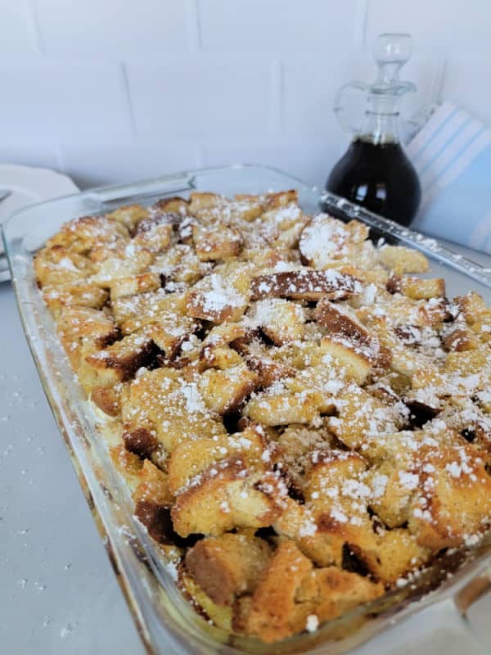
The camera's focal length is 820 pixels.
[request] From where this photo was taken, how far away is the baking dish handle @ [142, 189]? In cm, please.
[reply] 63.8 centimeters
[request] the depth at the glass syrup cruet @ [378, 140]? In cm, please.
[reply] 63.8 centimeters
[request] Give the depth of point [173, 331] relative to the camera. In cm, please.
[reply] 47.3 centimeters
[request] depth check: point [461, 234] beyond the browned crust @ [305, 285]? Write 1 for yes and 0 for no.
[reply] 1
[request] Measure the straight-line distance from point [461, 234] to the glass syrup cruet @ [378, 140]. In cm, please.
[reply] 10.5 centimeters
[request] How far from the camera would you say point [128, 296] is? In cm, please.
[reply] 50.8 centimeters
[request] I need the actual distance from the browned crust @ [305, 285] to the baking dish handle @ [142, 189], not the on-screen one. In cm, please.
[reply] 20.6 centimeters
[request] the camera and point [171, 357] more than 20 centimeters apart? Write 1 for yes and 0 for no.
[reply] 1
